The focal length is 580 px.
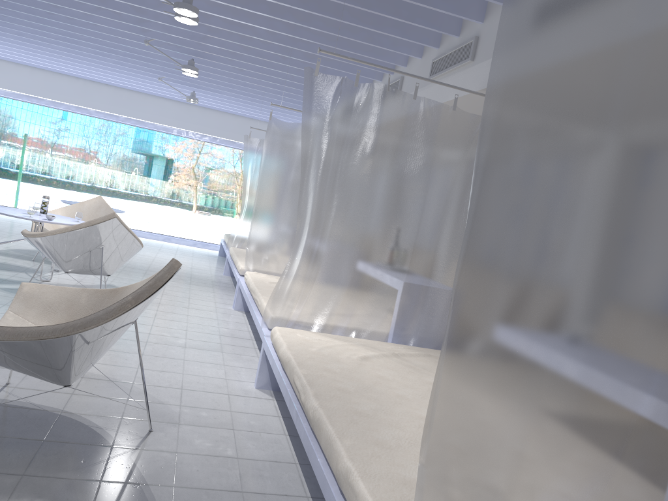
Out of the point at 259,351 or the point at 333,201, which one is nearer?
the point at 333,201

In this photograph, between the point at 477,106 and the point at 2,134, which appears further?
the point at 2,134

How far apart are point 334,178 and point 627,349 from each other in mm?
2291

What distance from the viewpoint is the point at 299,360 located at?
261 cm

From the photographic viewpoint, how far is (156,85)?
885cm

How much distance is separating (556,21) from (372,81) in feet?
16.6

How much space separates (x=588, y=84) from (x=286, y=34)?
13.0ft

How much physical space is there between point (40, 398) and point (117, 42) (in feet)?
16.2

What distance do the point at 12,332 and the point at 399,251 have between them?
2160mm

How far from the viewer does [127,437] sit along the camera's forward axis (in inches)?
94.5

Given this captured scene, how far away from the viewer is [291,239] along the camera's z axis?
5574mm

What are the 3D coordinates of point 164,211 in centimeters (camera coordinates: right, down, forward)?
(-346, -79, 1182)

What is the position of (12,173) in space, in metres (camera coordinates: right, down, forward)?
(-6.18, -1.48, 11.11)

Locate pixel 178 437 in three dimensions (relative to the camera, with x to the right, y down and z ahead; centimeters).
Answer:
(-67, 81, 250)

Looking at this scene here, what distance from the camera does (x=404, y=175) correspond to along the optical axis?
3.47 metres

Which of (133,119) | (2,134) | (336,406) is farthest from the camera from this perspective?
(2,134)

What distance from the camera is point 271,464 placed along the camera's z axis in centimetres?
242

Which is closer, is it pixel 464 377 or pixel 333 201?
pixel 464 377

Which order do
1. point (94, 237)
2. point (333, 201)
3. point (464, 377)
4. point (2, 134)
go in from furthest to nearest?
point (2, 134)
point (94, 237)
point (333, 201)
point (464, 377)

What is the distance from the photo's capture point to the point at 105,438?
2.36m

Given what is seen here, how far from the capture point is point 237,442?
2.56 metres

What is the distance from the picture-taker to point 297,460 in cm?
251

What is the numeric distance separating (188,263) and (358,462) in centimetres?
682
